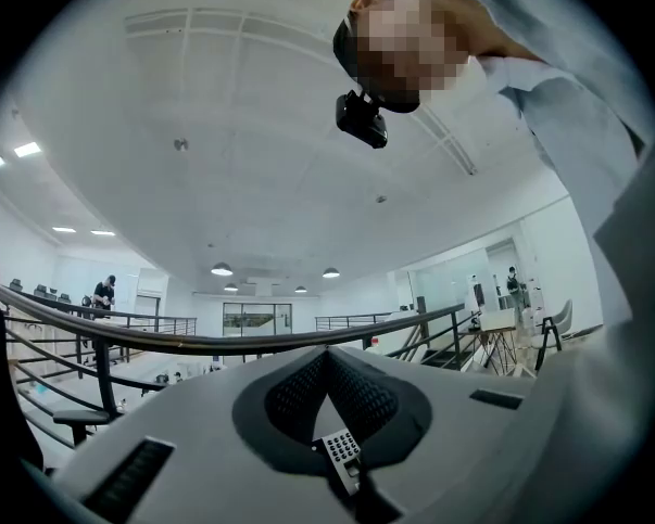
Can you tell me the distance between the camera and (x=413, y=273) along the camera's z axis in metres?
5.437

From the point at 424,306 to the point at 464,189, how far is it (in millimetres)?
2771

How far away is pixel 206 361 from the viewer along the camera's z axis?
557.5 centimetres

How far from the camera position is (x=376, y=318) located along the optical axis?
17.273 feet

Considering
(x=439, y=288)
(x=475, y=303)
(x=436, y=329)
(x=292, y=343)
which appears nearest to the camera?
(x=292, y=343)

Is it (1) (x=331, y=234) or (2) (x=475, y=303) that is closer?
(2) (x=475, y=303)

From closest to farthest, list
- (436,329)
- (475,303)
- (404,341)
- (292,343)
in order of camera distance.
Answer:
1. (292,343)
2. (475,303)
3. (404,341)
4. (436,329)

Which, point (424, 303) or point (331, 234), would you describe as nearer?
point (424, 303)

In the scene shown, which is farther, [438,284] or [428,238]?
[438,284]

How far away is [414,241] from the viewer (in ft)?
12.169

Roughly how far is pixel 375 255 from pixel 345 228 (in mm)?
1201

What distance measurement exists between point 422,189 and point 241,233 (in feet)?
16.039

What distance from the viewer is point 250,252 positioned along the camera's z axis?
552.1 cm

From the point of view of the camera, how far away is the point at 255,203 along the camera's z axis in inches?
136.16

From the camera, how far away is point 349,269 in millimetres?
5898

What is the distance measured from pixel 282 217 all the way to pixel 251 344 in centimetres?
380.6

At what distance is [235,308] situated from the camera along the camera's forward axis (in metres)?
6.720

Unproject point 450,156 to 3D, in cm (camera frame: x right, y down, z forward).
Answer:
(230.1, -200.1, 233.6)

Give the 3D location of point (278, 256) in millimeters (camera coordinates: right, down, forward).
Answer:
(-1834, -206, 6007)

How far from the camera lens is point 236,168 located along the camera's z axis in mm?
2519

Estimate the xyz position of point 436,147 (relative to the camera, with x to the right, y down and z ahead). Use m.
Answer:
(1.746, -1.875, 2.035)

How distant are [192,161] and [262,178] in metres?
1.323

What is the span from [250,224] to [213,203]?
3.645ft
